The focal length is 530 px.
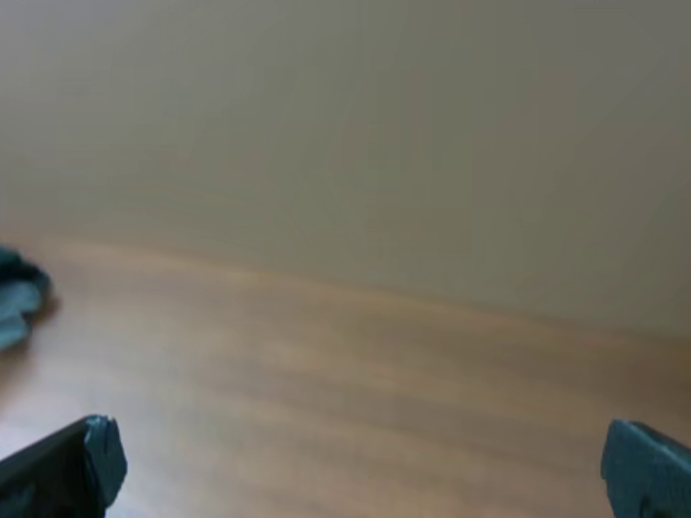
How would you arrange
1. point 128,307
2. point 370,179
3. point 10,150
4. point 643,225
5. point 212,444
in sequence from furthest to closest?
point 10,150, point 128,307, point 370,179, point 643,225, point 212,444

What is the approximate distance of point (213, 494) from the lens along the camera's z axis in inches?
17.12

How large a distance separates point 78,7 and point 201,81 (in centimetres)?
17.3

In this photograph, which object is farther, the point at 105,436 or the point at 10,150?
the point at 10,150

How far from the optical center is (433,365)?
22.38 inches

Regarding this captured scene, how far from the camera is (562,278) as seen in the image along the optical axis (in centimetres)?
60.3

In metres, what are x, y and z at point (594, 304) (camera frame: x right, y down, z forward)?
(0.295, 0.053, 0.608)

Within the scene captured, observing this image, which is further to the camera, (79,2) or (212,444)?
(79,2)

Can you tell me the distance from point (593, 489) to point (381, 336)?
0.873 feet

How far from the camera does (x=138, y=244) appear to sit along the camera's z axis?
2.636 feet

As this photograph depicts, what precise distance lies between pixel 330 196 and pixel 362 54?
176mm

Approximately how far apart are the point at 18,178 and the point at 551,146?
2.525 feet

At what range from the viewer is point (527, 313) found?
64.4 centimetres

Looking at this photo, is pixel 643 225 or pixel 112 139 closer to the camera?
pixel 643 225

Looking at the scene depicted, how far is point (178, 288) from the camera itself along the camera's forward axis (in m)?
0.709

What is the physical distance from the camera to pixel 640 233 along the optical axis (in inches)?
21.47

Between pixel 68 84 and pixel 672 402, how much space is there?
0.806m

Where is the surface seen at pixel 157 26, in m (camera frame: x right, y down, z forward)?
(-0.217, -0.269, 0.607)

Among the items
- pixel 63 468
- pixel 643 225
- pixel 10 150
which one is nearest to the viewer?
pixel 63 468

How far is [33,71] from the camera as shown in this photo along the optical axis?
0.701 metres

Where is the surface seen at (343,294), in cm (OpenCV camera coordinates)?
(-0.2, 4.7, 69.2)

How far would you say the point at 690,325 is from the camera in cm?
58.2

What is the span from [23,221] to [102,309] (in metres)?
0.316
